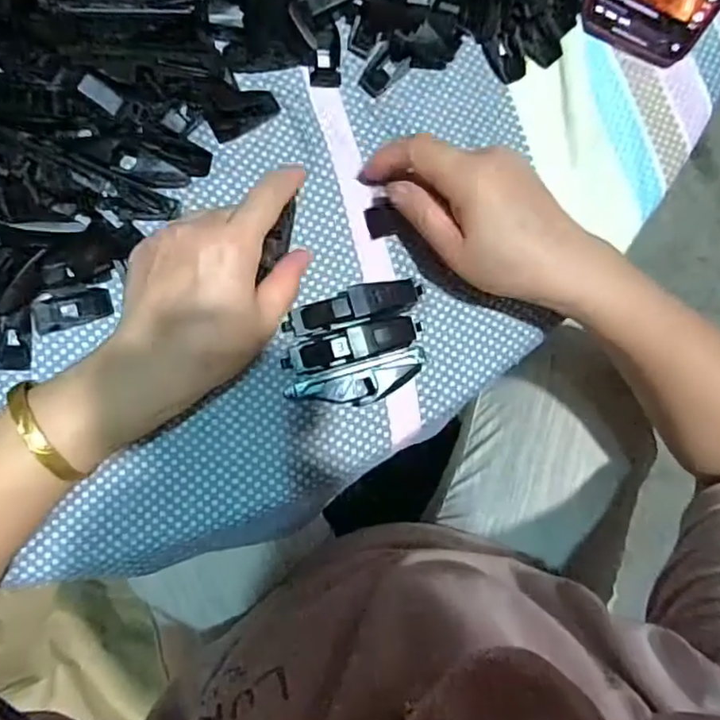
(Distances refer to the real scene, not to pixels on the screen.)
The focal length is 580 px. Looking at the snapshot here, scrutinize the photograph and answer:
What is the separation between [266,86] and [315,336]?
0.153 metres

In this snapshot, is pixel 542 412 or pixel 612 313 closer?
pixel 612 313

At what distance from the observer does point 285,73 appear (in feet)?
1.152

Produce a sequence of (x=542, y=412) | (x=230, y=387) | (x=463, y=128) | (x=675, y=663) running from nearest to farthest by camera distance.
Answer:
(x=675, y=663) → (x=230, y=387) → (x=463, y=128) → (x=542, y=412)

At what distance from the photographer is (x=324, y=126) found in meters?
0.350

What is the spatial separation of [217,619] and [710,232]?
1.333 m

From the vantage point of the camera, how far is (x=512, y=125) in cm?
36.7

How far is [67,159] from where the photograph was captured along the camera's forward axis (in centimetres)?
30.9

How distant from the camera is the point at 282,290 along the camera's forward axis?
30.8 cm

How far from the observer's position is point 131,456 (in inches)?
12.36

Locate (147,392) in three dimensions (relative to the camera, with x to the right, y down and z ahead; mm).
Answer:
(-100, 16, 270)

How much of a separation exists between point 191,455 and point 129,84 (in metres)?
0.202

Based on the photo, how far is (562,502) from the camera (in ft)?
1.488

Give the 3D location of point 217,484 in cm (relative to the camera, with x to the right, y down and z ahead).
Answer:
(-7.9, 6.9, 31.8)

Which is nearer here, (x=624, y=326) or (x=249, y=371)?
(x=624, y=326)

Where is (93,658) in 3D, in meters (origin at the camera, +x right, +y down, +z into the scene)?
(-0.388, 0.434, 0.827)

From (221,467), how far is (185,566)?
170 millimetres

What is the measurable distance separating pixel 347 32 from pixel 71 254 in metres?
0.208

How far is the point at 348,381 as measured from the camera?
32.9cm

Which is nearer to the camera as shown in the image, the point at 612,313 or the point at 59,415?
the point at 59,415

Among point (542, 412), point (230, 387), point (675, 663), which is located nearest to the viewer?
point (675, 663)

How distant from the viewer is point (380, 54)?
1.170ft

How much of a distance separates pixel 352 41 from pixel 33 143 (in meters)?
0.190
